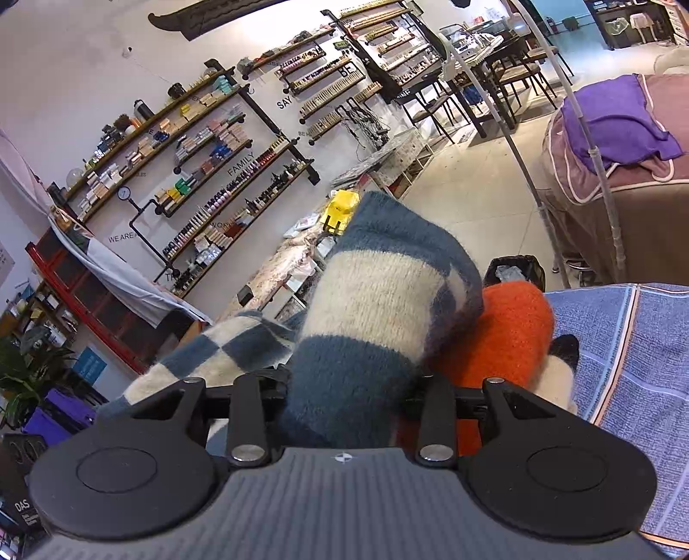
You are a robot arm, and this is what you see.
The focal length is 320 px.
What's the camera's distance to point column 330, row 386? (in meters) Return JSON.
Answer:
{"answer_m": 0.09}
Need depth of point column 335, row 83 from the camera. (in meters) Return JSON.
Answer:
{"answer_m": 2.81}
What's the distance from my viewpoint to point column 140, row 282? (in meters) Return JSON.
Answer:
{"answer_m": 1.55}
